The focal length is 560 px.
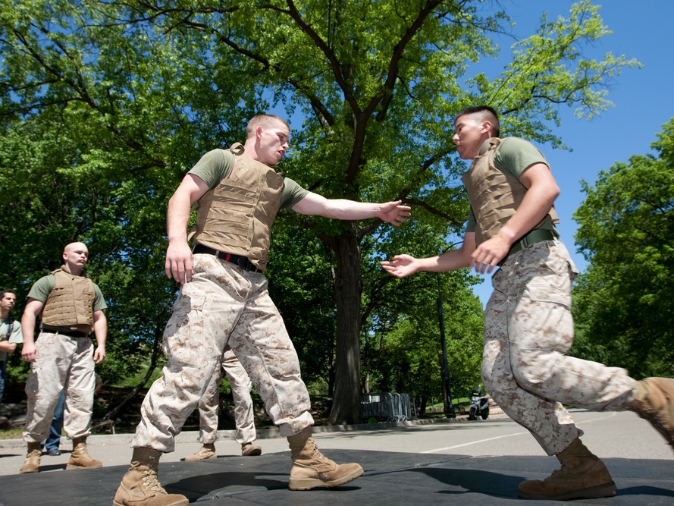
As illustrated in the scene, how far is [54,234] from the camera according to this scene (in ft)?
66.2

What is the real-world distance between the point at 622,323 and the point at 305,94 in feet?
70.1

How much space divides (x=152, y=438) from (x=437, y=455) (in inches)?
114

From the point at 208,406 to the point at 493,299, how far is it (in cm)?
385

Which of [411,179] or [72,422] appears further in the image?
[411,179]

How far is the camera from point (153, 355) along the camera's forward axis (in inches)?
836

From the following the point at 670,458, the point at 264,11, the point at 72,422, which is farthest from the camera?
the point at 264,11

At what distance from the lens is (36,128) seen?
22.4 meters

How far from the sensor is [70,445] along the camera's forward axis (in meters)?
9.20

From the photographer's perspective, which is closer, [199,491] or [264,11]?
[199,491]

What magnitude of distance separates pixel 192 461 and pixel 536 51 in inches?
589

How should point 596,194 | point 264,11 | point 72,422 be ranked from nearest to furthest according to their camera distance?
point 72,422, point 264,11, point 596,194

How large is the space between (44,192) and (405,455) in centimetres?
2024

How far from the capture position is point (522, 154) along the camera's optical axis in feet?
9.16

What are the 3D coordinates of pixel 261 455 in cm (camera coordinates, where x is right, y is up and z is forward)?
(-73, -194, 540)

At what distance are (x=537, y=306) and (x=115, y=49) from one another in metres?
15.8

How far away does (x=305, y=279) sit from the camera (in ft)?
80.2

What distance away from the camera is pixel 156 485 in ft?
8.78

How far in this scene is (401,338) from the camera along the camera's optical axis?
32.2m

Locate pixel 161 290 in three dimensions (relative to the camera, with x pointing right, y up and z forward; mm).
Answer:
(-6419, -1362, 20699)

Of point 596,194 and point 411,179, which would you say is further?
point 596,194

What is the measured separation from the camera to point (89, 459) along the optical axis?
200 inches

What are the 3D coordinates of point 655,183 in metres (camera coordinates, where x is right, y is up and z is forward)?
(14.18, 3.07, 25.17)
